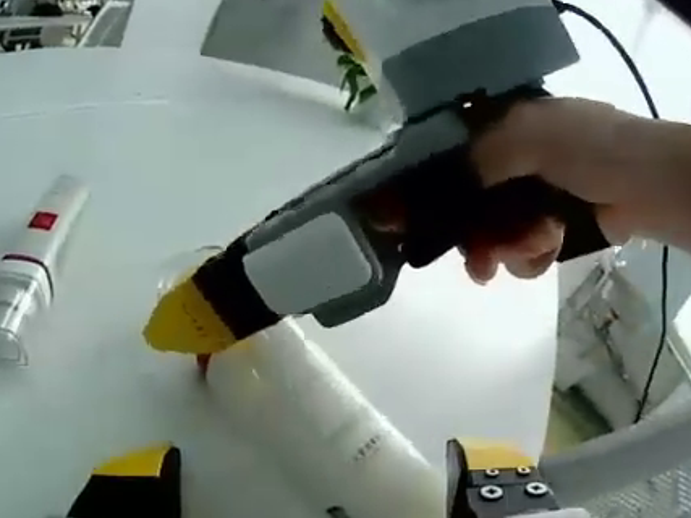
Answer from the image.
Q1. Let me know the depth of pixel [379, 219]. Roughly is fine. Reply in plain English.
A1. Approximately 9 centimetres.

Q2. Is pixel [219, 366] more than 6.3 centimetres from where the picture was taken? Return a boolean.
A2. true

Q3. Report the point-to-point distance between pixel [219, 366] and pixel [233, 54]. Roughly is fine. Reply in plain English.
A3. They're about 347 centimetres apart.

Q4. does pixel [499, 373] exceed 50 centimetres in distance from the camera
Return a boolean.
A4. false

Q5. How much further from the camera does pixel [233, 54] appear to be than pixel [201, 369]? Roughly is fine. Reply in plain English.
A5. Estimated 262 centimetres.

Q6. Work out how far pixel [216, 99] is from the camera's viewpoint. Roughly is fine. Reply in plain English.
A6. Somewhere near 51 centimetres.

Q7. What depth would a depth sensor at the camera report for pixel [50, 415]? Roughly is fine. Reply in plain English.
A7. I'd say 9 centimetres.

